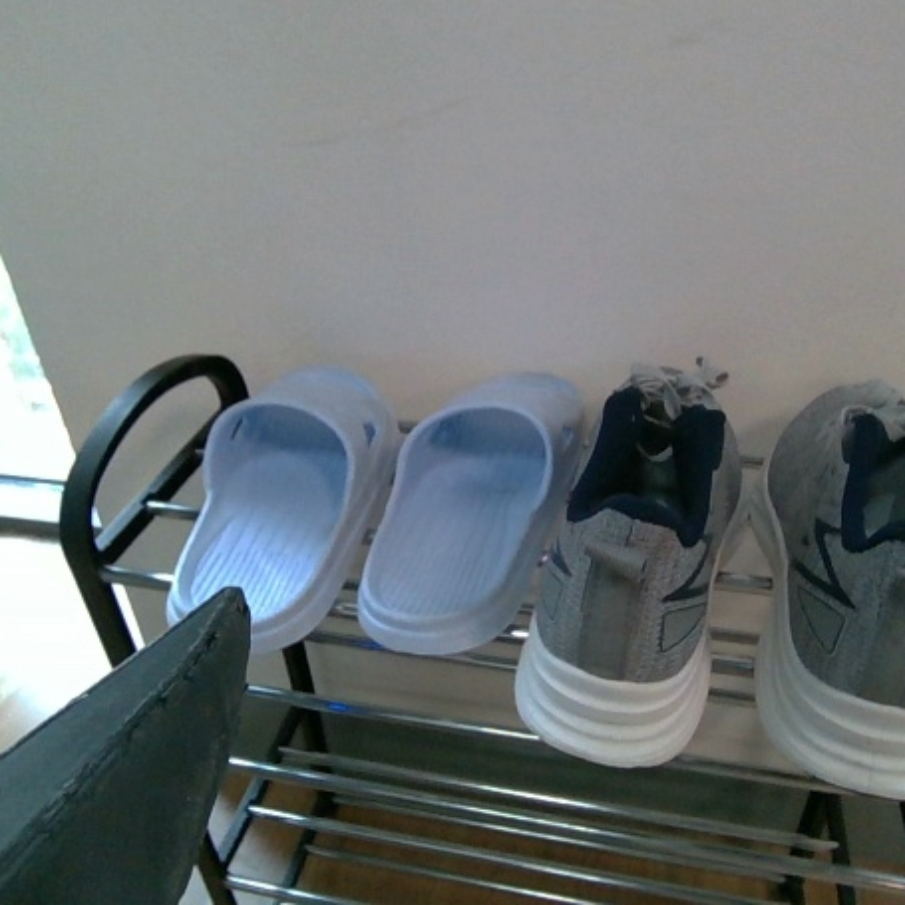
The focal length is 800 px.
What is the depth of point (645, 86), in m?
0.445
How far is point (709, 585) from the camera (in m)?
0.322
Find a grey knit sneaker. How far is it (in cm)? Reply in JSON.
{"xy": [617, 655], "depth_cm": 30.4}
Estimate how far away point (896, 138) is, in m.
0.438
